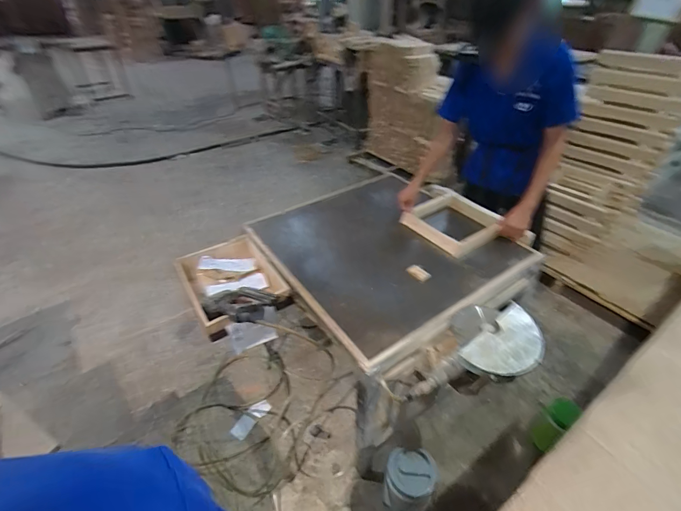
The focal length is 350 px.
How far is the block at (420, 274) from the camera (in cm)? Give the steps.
Edges: (409, 266), (428, 280)
Real span ≈ 8.0 cm
Span in pixels = √((428 − 409)² + (280 − 266)²) = 24 px
Distance from the camera = focal length × real span / span in pixels = 350 × 8.0 / 24 = 116.7 cm
